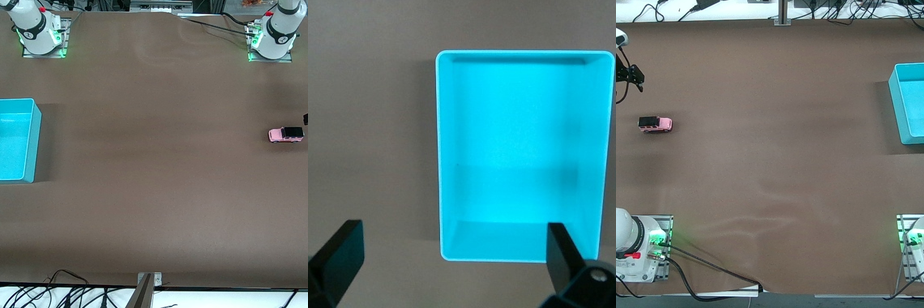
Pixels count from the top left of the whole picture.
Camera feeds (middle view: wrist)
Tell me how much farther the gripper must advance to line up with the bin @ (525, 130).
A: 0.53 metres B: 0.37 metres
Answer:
B
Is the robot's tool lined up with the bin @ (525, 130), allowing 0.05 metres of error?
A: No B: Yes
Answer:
A
